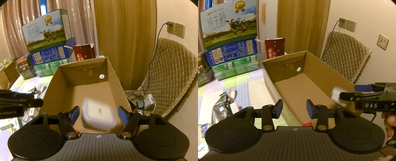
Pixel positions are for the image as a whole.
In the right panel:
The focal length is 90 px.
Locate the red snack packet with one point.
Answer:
(306, 124)

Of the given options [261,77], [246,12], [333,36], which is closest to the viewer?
[246,12]

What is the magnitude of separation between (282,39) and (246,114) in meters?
0.394

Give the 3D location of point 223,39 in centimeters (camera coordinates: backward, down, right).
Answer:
(-28.3, -17.2, -31.3)

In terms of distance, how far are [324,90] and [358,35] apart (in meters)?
0.550

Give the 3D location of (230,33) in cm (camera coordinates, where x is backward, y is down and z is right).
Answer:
(-28.6, -19.4, -27.7)

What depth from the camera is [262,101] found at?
0.338 m

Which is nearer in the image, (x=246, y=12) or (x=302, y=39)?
(x=246, y=12)

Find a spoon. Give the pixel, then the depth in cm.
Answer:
[232,94], 32.7 cm

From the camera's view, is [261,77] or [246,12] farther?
[261,77]

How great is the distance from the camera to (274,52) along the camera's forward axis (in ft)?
1.434

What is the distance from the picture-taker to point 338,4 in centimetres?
55.1

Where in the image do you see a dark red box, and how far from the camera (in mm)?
(275,48), 422 mm

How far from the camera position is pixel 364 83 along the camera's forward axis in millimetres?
613

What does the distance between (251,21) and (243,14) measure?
0.051 m

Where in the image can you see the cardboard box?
(327, 76)

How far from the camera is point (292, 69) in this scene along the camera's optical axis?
0.421 m

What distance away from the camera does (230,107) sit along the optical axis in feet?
0.845

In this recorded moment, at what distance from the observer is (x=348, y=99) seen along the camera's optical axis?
16.9 cm

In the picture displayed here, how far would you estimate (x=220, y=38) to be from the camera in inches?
10.77

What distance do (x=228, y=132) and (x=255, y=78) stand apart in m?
0.413

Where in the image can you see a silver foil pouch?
(219, 110)
